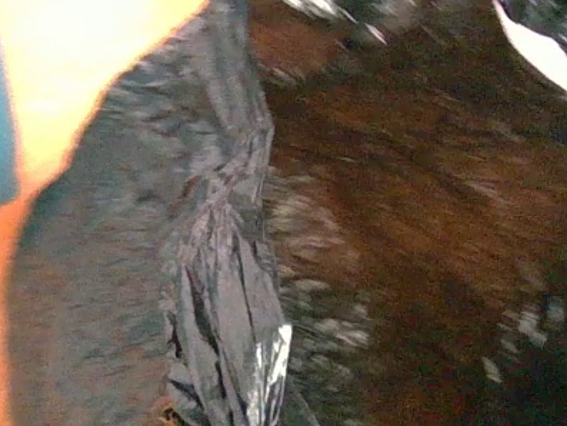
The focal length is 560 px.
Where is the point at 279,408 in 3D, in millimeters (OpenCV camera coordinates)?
(-1, 25, 73)

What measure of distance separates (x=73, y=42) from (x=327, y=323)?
53.4 cm

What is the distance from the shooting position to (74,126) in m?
0.56

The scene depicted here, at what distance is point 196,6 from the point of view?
0.73m

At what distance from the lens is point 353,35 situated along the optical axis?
0.702 ft

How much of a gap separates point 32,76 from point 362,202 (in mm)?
500

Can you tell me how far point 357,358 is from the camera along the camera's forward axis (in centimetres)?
26.1

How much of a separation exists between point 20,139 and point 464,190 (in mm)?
465

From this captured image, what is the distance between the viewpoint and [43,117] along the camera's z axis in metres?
0.56

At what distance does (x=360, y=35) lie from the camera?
0.706ft

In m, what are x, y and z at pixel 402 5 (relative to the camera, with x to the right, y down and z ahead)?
(0.044, -0.078, 0.210)

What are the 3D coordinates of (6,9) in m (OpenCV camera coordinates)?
(-0.345, -0.254, 0.665)

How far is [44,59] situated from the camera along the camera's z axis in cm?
61.9

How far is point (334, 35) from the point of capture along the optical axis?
0.691 feet

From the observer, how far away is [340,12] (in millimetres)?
202
